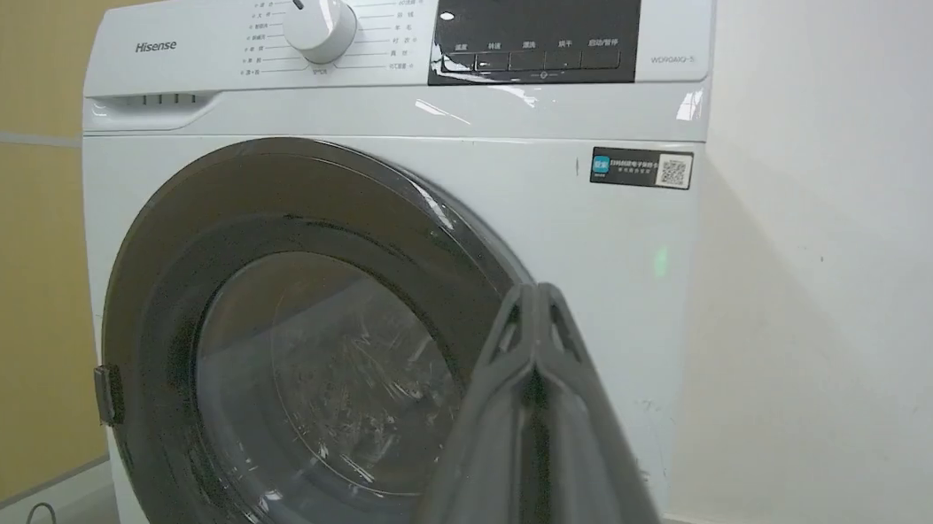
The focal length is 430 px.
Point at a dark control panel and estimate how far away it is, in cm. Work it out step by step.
Pixel: (533, 23)
Edges: (435, 28), (638, 25)
Size in the image = sqrt((638 - 435)^2 + (28 - 25)^2) = 203 px
Actual size: about 14.8 cm
Depth = focal length * actual size / size in the image = 430 * 14.8 / 203 = 31.3 cm
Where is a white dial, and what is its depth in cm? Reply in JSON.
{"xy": [319, 23], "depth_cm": 32.6}
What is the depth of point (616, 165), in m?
0.30
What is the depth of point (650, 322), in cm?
30.5
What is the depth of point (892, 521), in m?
0.75
